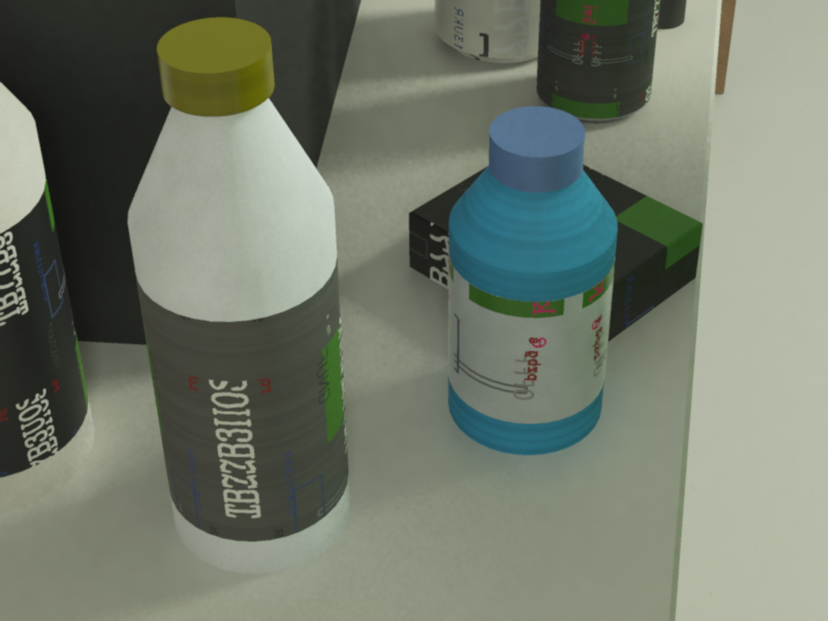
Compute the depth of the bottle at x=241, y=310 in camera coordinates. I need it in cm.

42.3

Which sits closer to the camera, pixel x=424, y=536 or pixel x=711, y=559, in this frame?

pixel x=424, y=536

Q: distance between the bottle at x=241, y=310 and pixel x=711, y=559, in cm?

119.8

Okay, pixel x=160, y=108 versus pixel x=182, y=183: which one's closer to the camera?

pixel x=182, y=183

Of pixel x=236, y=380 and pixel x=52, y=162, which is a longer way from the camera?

pixel x=52, y=162

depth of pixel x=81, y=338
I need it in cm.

58.1

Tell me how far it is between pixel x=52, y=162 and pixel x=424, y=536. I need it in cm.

18.2

